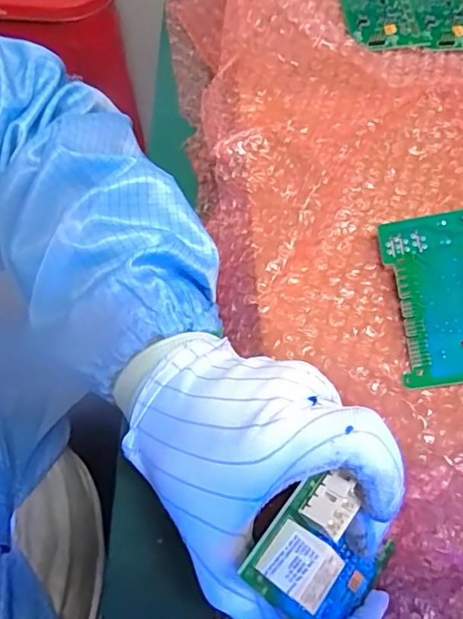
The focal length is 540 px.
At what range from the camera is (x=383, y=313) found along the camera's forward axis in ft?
0.987

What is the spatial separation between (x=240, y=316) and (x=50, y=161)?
129 mm

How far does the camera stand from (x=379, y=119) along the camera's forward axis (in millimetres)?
341

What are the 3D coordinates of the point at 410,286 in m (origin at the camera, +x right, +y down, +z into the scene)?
(0.101, -0.013, 0.296)

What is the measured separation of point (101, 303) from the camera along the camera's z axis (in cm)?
27.1

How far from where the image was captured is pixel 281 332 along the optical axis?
0.957 feet

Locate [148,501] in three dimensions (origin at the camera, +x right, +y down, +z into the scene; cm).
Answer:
(-4.3, 10.2, 29.4)

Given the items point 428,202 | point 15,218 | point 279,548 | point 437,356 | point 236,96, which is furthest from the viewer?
point 236,96

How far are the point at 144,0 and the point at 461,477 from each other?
110.7cm

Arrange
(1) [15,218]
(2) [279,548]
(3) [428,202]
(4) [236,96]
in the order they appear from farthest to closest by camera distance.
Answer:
(4) [236,96] > (3) [428,202] > (1) [15,218] > (2) [279,548]

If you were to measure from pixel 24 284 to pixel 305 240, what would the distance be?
0.154 meters

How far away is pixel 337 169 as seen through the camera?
1.032 feet

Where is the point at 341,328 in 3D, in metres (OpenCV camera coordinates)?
(0.062, 0.010, 0.295)

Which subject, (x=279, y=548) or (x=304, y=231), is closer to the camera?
(x=279, y=548)

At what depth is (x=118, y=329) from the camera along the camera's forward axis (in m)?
0.270

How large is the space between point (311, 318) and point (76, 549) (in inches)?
11.00

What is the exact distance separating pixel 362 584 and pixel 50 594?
0.764 feet

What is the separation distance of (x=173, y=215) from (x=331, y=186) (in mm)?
93

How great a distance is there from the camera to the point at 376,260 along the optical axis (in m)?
0.318

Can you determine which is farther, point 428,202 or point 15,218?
point 428,202

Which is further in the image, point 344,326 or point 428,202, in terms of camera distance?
point 428,202

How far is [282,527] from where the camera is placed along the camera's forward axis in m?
0.203

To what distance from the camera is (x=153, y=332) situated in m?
0.270
